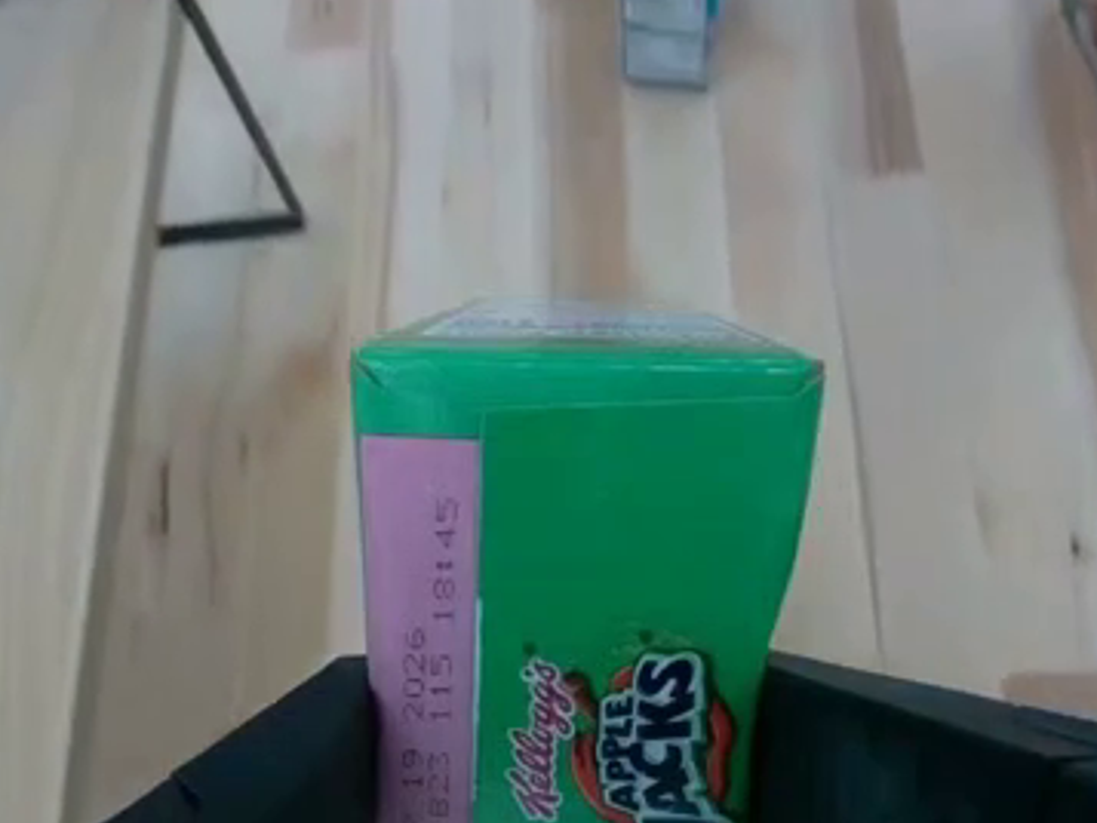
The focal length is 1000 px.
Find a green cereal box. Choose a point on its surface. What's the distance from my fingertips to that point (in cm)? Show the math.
Where the fingertips would meet: pixel (550, 702), depth ≈ 11.0 cm
Green cereal box: pixel (588, 437), depth ≈ 9.0 cm
Forward = object depth − fingertip depth = 9.0 − 11.0 = -2.0 cm
Right of the fingertips ≈ 0.2 cm
Down from the fingertips ≈ -2.7 cm
Total distance = √(forward² + right² + down²) = √((-2.0)² + 0.2² + (-2.7)²) = 3.4 cm
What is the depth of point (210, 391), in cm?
46.9
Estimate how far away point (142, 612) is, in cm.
43.8
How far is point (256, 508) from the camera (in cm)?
44.5
